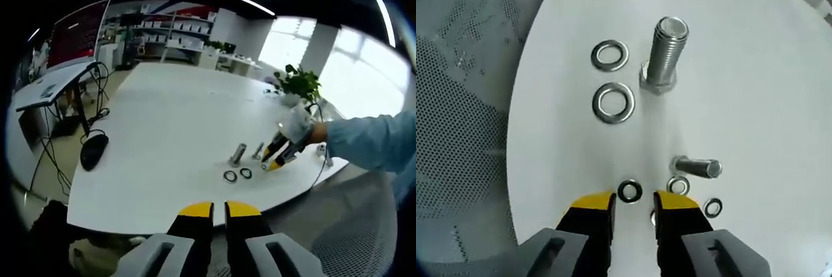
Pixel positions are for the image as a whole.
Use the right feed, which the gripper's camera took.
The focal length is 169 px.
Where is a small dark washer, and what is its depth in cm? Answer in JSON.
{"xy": [630, 191], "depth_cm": 12.7}
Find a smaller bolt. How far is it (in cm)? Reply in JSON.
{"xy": [697, 166], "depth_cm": 8.2}
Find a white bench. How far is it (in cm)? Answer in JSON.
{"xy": [758, 54], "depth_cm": 15.4}
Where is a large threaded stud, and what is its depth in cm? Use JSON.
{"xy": [665, 54], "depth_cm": 9.6}
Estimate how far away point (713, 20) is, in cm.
16.6
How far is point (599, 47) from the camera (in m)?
0.156
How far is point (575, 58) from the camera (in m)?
0.156
